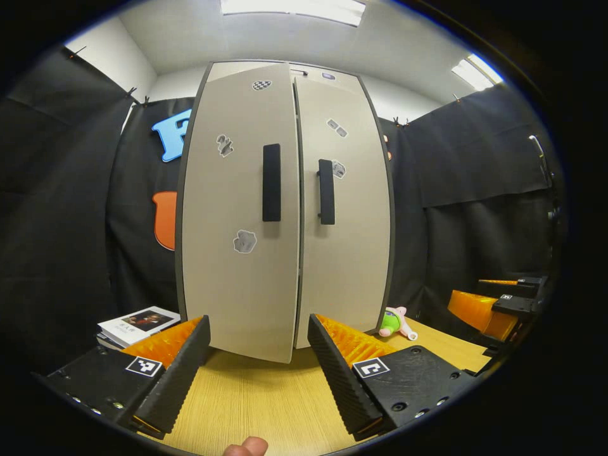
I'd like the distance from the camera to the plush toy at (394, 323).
approx. 59.6 centimetres
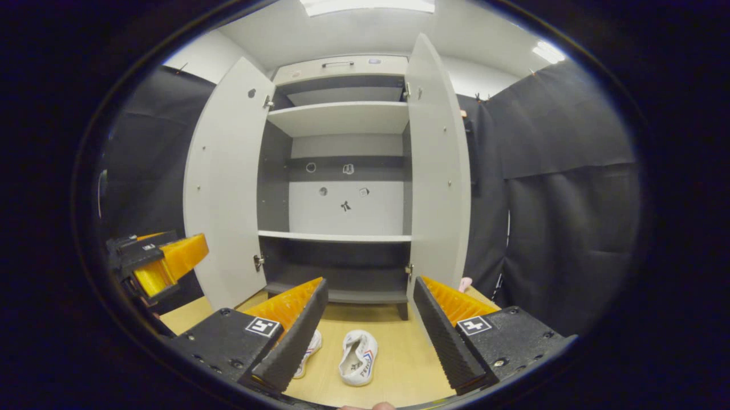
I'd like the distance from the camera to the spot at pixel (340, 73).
approx. 46.3 centimetres
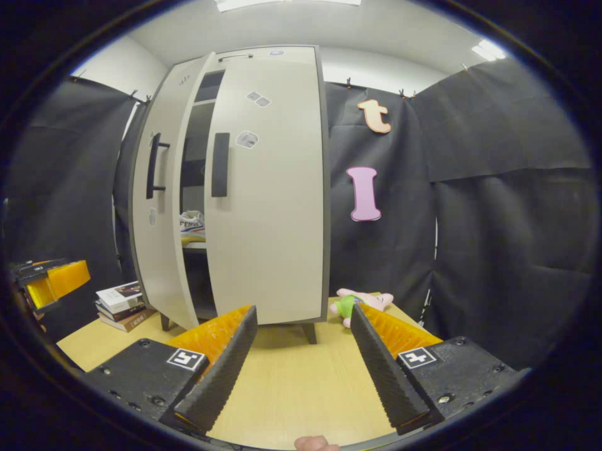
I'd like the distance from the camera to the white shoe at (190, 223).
approx. 42.5 centimetres
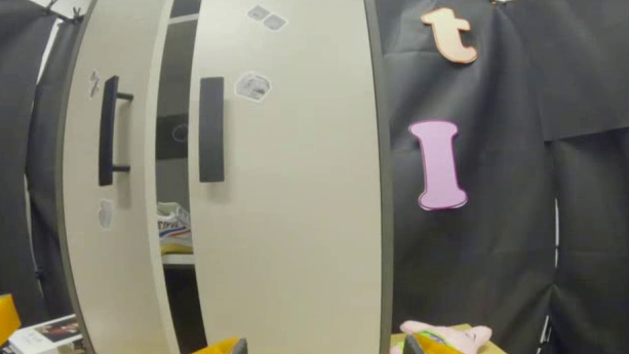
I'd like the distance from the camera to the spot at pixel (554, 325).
approx. 87.4 centimetres
